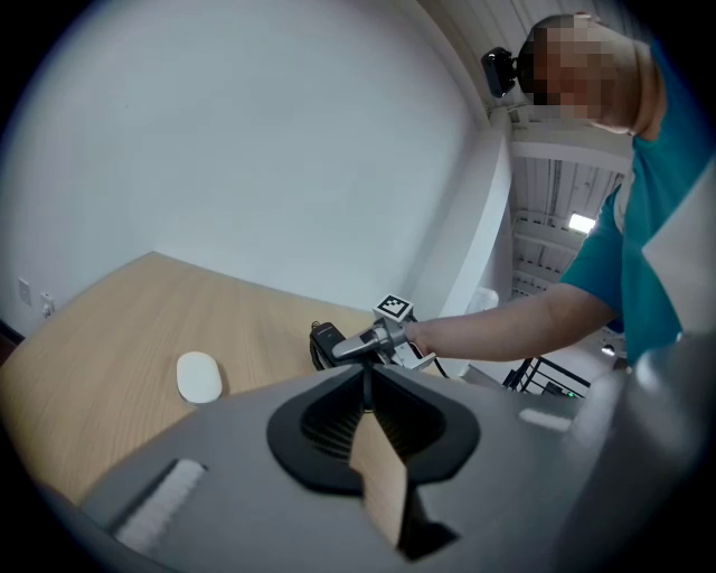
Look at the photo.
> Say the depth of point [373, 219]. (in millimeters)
709 mm
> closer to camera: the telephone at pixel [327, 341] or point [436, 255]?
The telephone at pixel [327, 341]
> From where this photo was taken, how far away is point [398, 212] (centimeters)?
76.6 cm
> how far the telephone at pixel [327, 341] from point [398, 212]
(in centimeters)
69.7 cm
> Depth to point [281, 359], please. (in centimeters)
26.9 cm
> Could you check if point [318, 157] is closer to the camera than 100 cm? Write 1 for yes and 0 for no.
1
